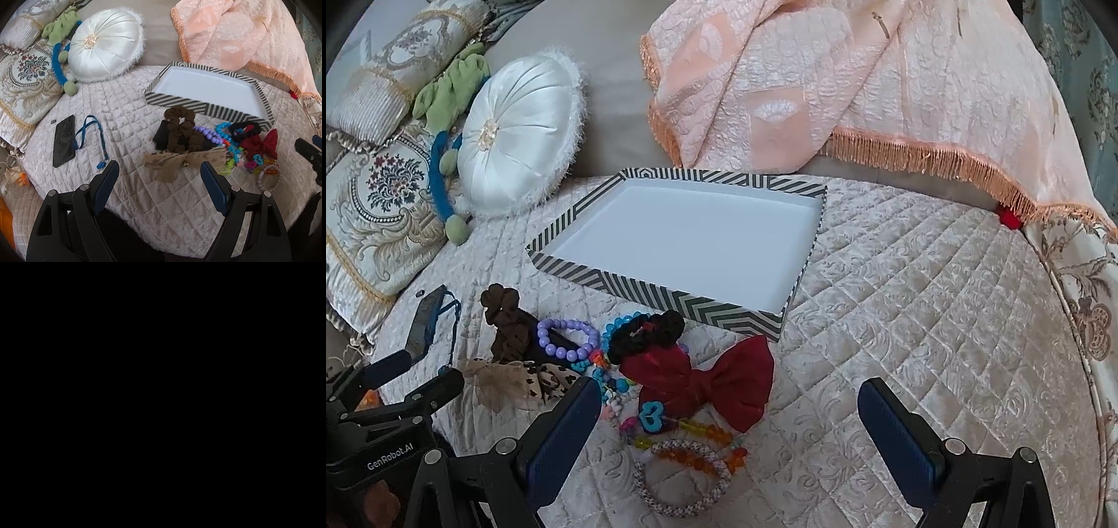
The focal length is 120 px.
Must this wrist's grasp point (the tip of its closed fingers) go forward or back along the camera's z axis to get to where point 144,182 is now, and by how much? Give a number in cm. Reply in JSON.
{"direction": "forward", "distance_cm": 5.4}

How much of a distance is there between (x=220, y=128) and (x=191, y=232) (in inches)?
7.72

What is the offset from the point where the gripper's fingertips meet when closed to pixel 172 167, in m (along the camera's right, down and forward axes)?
(0.019, 0.015, 0.038)

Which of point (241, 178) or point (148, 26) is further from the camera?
point (148, 26)

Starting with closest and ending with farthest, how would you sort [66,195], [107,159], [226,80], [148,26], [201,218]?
[66,195] → [201,218] → [107,159] → [226,80] → [148,26]

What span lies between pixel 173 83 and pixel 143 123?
179 millimetres

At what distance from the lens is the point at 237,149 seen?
7.72 inches

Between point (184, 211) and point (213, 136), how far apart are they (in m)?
0.134

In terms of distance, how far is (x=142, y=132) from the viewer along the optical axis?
0.253 meters

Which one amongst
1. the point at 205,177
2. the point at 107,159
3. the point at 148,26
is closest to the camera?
the point at 205,177

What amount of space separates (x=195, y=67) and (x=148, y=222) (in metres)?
0.438

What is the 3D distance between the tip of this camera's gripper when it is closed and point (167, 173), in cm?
5.6

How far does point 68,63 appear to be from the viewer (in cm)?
40.7

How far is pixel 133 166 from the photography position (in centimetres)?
20.3

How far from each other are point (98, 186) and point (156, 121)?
0.209 m

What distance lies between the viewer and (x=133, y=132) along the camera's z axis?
0.837ft

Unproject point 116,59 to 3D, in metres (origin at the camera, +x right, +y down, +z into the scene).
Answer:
(-0.159, -0.272, 0.385)

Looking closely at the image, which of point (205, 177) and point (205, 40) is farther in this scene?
point (205, 40)

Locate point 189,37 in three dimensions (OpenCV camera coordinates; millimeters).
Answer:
(115, -369, 373)

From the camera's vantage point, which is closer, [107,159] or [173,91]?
[107,159]

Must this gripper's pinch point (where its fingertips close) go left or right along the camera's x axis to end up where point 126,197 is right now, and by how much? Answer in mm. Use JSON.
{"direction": "left", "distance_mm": 52}

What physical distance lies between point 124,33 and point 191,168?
49.4 cm

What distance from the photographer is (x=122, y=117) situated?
0.288 meters

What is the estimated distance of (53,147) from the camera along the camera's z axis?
0.238 m

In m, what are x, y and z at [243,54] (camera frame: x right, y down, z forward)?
(0.339, -0.314, 0.341)

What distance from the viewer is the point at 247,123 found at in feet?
0.689

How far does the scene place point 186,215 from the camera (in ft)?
0.490
